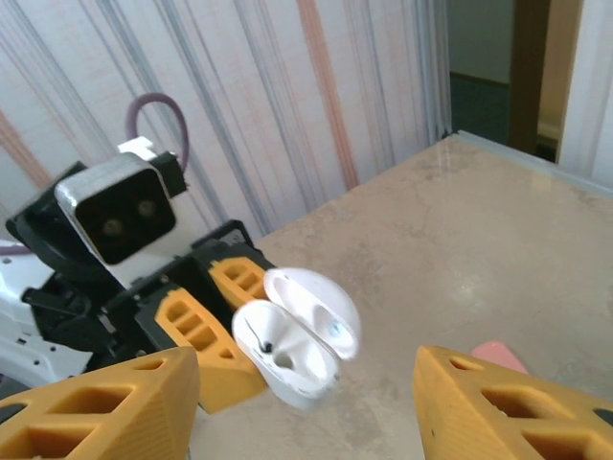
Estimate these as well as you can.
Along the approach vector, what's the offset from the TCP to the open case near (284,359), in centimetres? roughly 3.7 centimetres
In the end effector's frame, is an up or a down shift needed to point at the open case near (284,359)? down
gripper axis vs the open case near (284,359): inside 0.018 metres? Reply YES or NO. NO
